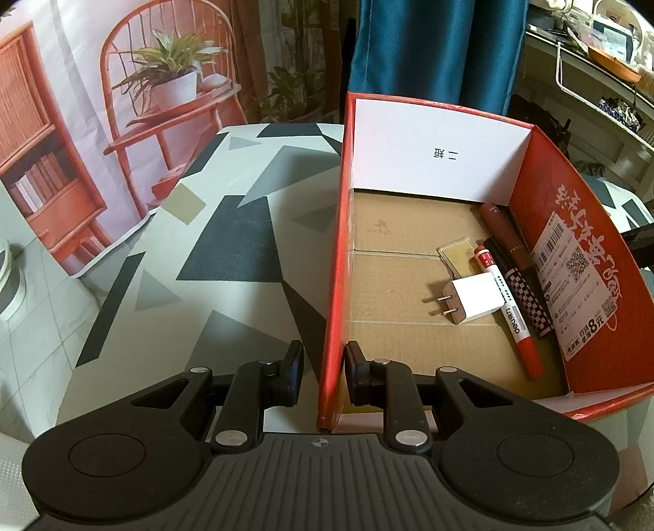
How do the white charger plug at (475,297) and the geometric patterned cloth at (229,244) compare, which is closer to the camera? the white charger plug
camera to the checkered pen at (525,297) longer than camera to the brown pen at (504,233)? no
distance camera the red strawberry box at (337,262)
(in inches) around 5.3 in
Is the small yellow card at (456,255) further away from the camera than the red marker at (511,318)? yes
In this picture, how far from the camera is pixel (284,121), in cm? around 105.0 cm
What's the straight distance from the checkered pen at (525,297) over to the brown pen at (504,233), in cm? around 8.3 cm
